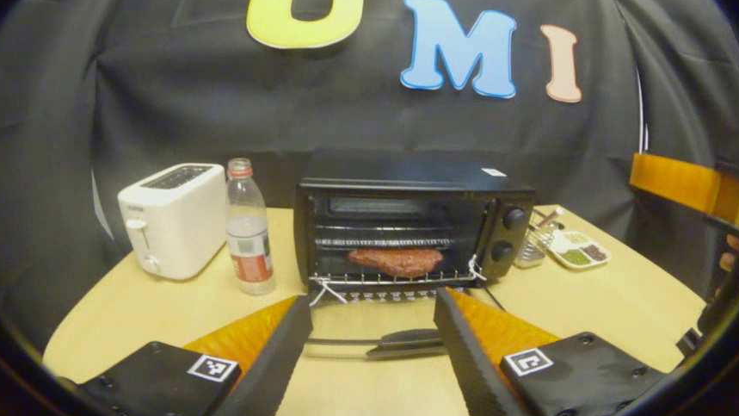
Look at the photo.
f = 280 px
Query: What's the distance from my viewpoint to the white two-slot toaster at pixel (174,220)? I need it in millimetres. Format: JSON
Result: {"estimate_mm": 340}
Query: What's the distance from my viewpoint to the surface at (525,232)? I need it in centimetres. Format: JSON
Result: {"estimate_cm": 39.5}
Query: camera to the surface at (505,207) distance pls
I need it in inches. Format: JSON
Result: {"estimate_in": 14.6}
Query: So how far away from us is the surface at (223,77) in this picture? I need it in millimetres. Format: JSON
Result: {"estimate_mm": 540}
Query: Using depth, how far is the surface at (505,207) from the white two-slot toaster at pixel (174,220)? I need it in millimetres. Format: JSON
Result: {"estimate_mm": 494}
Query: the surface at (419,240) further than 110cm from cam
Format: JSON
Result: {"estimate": false}
